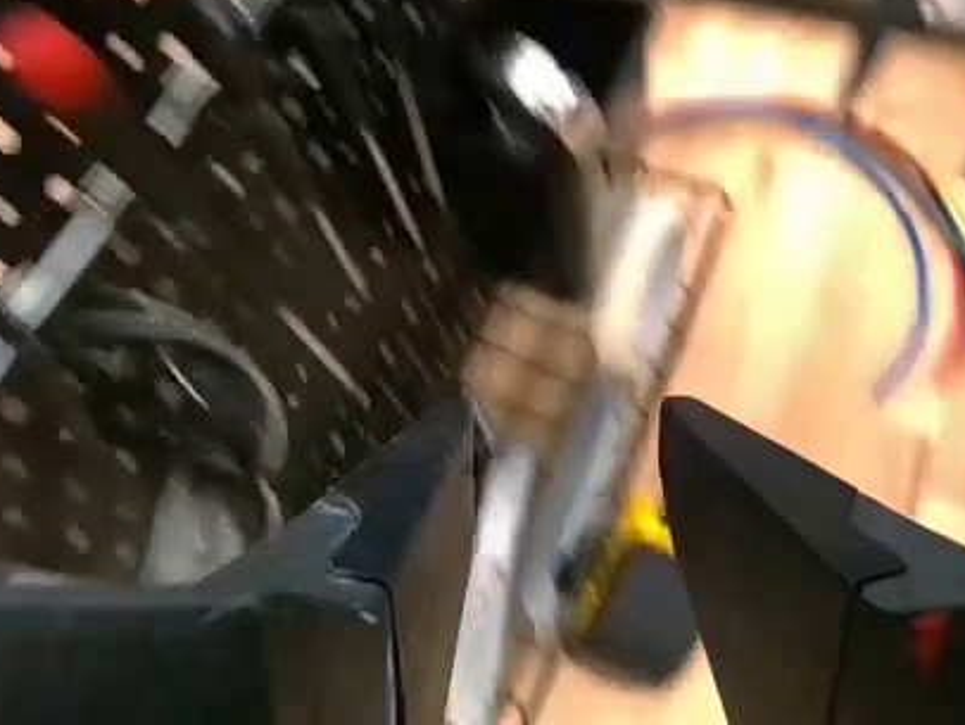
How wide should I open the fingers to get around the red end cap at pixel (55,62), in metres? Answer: 0.017 metres
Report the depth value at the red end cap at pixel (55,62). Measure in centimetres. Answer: 17.4 centimetres
